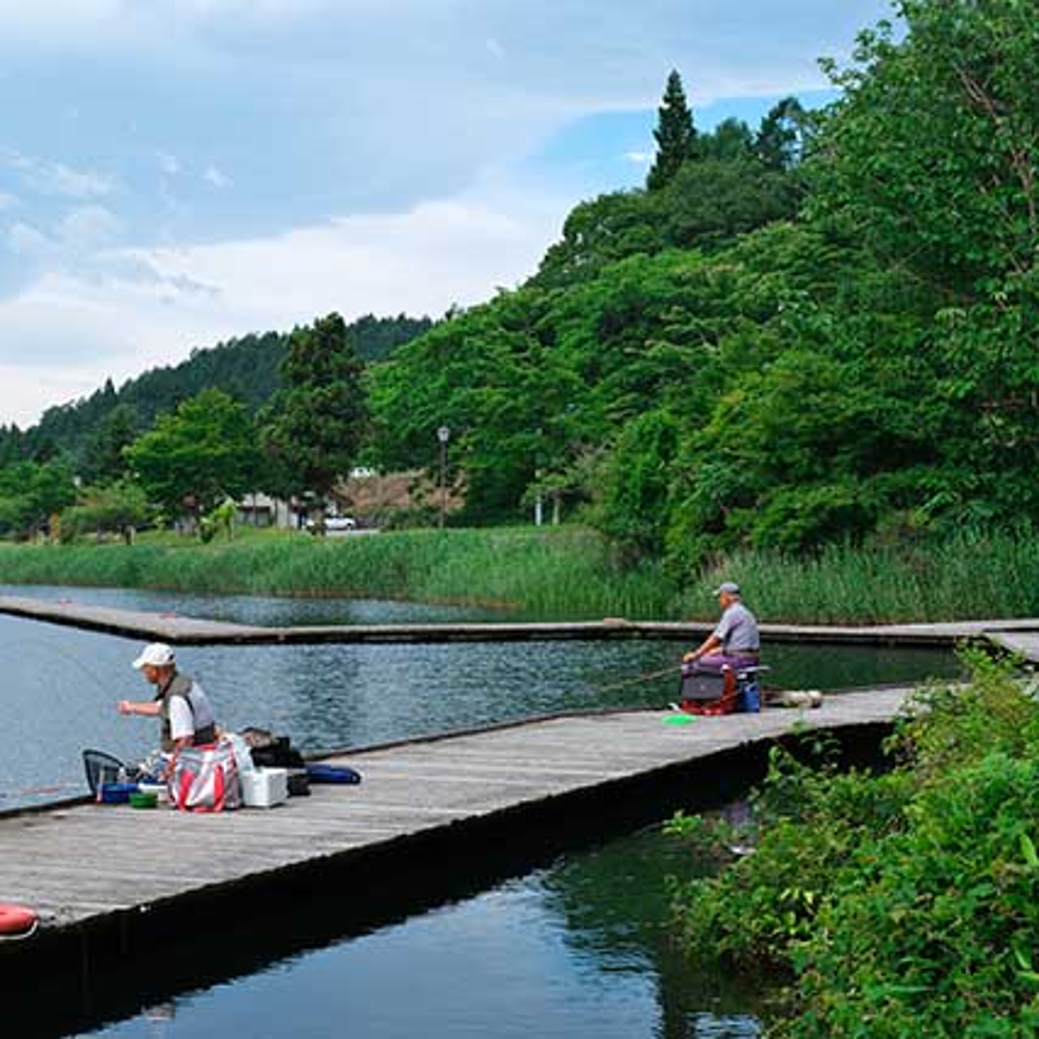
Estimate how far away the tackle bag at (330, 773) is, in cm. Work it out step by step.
Endpoints: (306, 773), (361, 774)
Real size ≈ 41.7 cm
Apparent size = √((361 − 306)² + (774 − 773)²) = 55 px
Focal length ≈ 1740 px
Depth = focal length × real size ÷ apparent size = 1740 × 41.7 ÷ 55 = 1319.2 cm
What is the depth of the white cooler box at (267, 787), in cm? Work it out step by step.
Endpoints: (240, 787), (287, 787)
Real size ≈ 33.0 cm
Apparent size = 287 − 240 = 47 px
Depth = focal length × real size ÷ apparent size = 1740 × 33.0 ÷ 47 = 1221.7 cm
